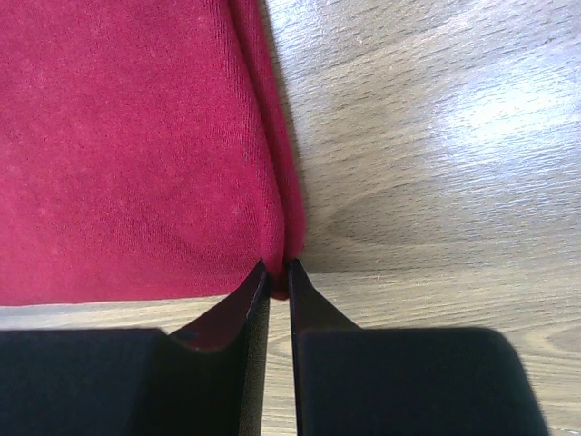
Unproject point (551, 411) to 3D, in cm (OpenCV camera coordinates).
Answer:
(12.2, 9.1, 16.6)

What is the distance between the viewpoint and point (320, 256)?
0.146m

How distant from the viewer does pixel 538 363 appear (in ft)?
0.498

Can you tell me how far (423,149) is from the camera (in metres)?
0.114

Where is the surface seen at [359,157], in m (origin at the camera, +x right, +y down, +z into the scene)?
(0.022, -0.021, 0.120)

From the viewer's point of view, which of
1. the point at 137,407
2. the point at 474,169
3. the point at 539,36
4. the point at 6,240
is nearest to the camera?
the point at 137,407

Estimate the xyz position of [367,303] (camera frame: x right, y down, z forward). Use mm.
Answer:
(32, 36, 155)

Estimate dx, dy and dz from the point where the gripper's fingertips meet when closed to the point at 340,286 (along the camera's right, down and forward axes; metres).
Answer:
(0.027, 0.009, 0.004)

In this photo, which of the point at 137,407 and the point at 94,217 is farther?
the point at 94,217

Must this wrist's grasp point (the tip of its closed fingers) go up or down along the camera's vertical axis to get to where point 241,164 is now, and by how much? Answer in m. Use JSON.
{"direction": "up", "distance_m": 0.039}

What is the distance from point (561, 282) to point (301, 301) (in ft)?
0.329

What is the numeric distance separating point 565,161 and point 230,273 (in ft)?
0.411

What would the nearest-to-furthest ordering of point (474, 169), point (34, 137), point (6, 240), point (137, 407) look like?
point (137, 407)
point (474, 169)
point (34, 137)
point (6, 240)

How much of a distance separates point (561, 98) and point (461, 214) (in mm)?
44

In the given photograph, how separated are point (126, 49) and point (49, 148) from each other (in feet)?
0.183

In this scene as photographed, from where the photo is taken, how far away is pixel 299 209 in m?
0.133

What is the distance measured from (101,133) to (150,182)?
0.024 meters

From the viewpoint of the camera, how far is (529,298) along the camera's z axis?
135mm

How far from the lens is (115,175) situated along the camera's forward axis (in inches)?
5.43

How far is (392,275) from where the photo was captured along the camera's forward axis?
0.471ft

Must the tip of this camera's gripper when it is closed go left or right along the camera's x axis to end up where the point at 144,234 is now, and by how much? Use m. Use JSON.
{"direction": "left", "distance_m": 0.056}

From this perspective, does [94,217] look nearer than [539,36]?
No

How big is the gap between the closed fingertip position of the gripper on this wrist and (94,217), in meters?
0.080

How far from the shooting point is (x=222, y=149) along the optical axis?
12.3 centimetres

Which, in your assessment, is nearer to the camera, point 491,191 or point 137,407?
point 137,407

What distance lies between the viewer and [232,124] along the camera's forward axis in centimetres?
11.7

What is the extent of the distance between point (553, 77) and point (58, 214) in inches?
7.30
